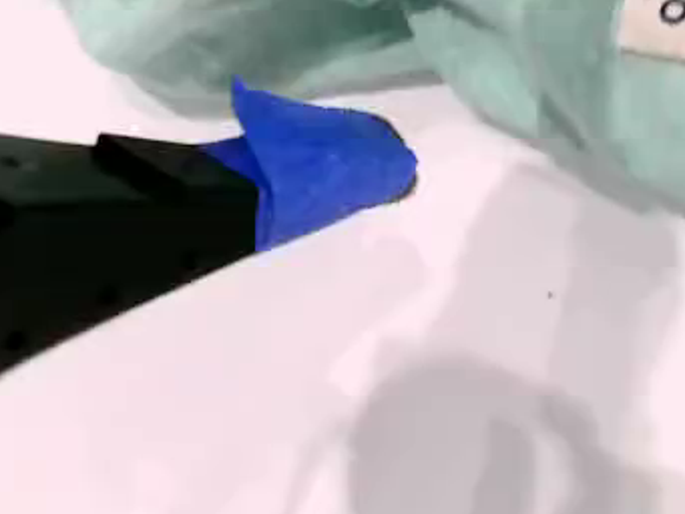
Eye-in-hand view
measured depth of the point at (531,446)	15.8 centimetres
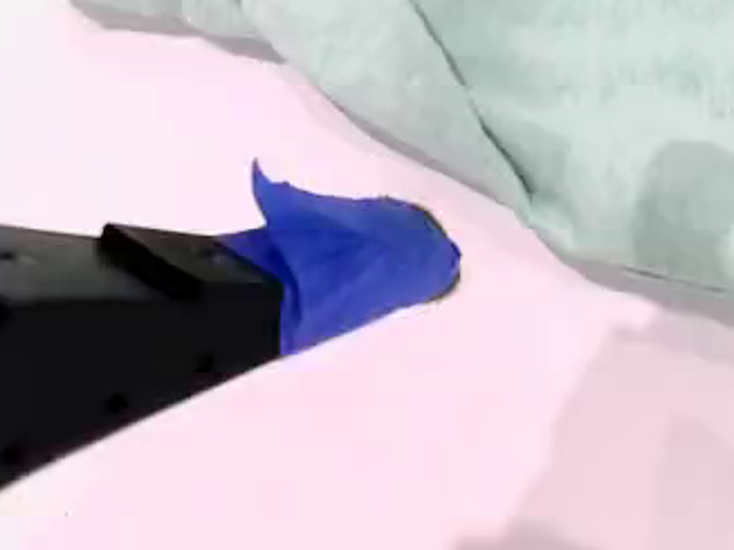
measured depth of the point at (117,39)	25.8 centimetres
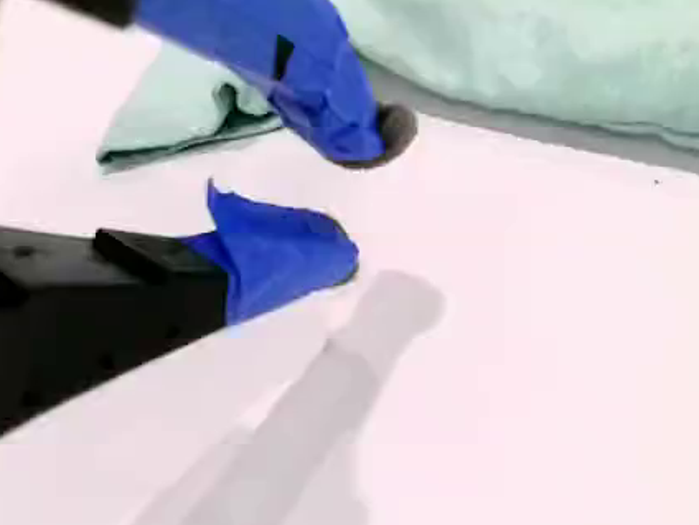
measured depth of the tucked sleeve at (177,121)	20.6 centimetres
